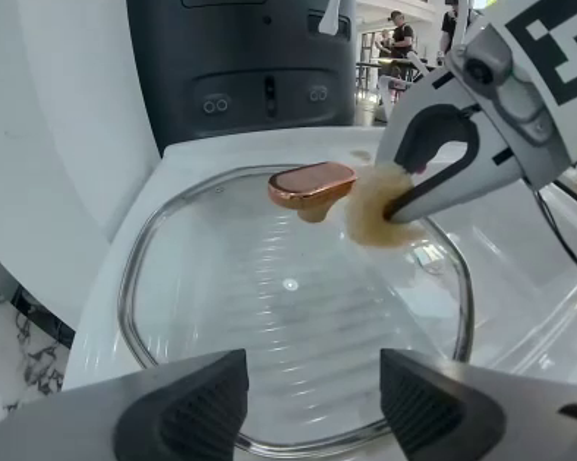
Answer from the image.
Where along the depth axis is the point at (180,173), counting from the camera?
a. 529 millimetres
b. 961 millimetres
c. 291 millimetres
c
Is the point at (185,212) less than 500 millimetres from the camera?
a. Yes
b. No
a
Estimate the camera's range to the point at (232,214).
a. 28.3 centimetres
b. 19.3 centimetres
a
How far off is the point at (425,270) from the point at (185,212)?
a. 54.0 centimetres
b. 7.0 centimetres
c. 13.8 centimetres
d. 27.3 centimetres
d
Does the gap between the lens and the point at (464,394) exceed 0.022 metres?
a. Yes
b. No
a
